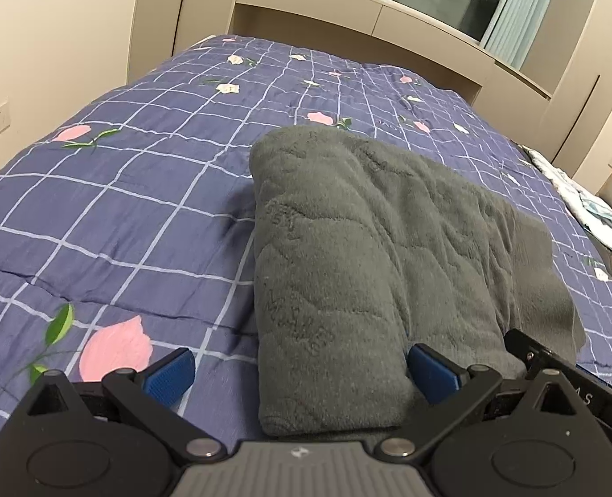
<question>Give me the depth of the spot at pixel <160, 123>.</question>
<answer>35.9 cm.</answer>
<question>Give me the depth of the spot at pixel <425, 108>.</question>
<answer>80.4 cm.</answer>
<question>Give me the depth of the spot at pixel <100, 185>.</question>
<answer>24.5 cm.</answer>
<question>Give me the depth of the spot at pixel <323, 107>.</question>
<answer>55.2 cm.</answer>
<question>Give me the depth of the spot at pixel <120, 343>.</question>
<answer>16.2 cm.</answer>
<question>Give me the depth of the spot at pixel <179, 341>.</question>
<answer>17.6 cm.</answer>
<question>Tell me how far it is between the spot at pixel <323, 107> and the spot at pixel <160, 123>.</question>
<answer>That's roughly 30.0 cm.</answer>
<question>Quick one: depth of the spot at pixel <426, 54>?</question>
<answer>Maybe 144.4 cm.</answer>
